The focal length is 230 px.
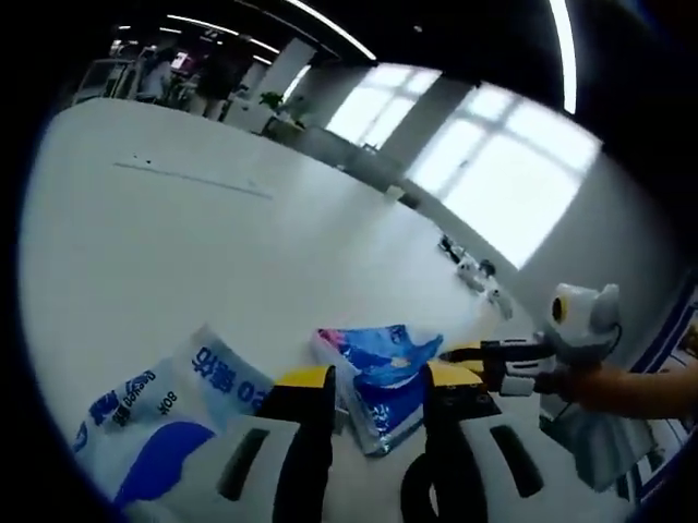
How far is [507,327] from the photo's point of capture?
0.638m

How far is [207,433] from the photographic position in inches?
2.73

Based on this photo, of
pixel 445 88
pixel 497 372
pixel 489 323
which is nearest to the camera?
pixel 497 372

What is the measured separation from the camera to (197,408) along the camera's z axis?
0.254ft

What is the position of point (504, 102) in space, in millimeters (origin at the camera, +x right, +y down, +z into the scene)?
(1538, -1906, 1840)

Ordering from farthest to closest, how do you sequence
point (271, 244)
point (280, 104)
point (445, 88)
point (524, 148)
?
point (280, 104) → point (445, 88) → point (524, 148) → point (271, 244)

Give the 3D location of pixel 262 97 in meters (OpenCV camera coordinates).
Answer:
(-1.524, -2.366, 2.303)

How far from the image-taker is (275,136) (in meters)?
3.387

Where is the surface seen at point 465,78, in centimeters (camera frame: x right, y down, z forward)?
(123.9, -249.8, 211.4)

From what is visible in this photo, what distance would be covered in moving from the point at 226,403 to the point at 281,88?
5772mm

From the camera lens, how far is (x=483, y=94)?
1988 mm

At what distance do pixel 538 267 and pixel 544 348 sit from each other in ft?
6.488

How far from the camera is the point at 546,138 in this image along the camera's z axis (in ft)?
5.189

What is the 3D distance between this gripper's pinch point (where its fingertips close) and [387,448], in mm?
80

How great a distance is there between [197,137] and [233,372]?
55.9 cm

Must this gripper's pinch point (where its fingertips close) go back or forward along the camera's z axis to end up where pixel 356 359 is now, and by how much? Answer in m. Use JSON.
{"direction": "forward", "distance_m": 0.061}

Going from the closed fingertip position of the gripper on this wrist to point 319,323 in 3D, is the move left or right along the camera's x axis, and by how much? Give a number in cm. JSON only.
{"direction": "left", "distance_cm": 4.6}

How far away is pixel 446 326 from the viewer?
367 millimetres

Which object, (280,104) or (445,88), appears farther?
(280,104)

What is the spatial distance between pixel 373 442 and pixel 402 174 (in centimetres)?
281.6

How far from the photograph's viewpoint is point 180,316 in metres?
0.116

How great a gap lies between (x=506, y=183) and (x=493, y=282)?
4.051ft

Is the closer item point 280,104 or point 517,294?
point 517,294

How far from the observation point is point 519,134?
1.771 m

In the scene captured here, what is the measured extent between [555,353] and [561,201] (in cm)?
219.8

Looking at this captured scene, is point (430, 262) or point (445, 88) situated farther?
point (445, 88)

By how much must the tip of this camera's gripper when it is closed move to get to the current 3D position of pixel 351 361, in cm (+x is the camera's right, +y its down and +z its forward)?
(-1.4, 2.8, 5.6)
